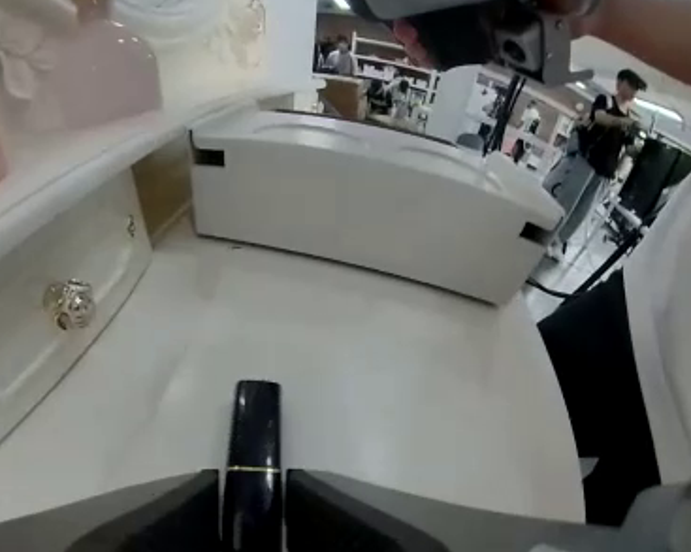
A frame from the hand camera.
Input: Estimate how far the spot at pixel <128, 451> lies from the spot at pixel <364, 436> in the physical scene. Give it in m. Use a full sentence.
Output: The Euclidean distance from the spot at pixel <364, 436> to the spot at pixel <128, 451> measures 0.103 m.
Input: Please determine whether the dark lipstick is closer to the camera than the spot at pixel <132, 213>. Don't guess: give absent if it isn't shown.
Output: yes
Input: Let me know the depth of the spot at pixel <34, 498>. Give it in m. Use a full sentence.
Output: Along the camera's viewing axis, the spot at pixel <34, 498> is 0.043 m out.
